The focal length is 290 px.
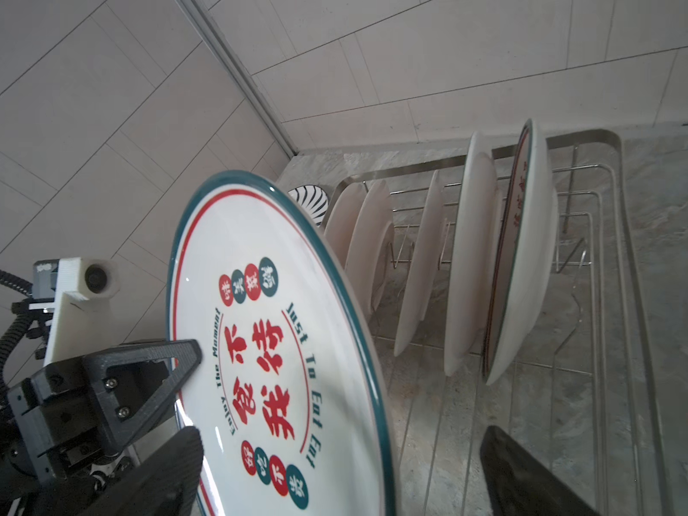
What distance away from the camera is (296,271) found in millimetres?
115

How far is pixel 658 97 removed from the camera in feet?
1.259

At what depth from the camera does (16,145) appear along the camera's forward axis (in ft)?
1.604

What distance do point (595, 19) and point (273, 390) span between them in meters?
0.502

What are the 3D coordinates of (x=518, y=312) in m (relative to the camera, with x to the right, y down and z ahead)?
(0.103, 0.031, 0.174)

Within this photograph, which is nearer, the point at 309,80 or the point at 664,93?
the point at 664,93

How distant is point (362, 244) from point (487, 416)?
8.14 inches

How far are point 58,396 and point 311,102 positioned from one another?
26.57 inches

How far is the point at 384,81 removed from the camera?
21.93 inches

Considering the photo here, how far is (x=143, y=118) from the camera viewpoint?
614 millimetres

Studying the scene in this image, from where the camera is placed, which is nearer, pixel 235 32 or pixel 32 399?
pixel 32 399

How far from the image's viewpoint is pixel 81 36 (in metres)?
0.531

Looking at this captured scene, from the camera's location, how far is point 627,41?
1.188ft

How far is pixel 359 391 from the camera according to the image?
0.083 metres

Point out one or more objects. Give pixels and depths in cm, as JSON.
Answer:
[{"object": "held plate", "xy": [270, 334], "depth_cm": 13.8}]

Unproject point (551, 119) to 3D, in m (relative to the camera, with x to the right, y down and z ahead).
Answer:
(0.310, -0.192, 0.460)

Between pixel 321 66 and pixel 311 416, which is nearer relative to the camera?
pixel 311 416

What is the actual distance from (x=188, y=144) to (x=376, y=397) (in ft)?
2.514
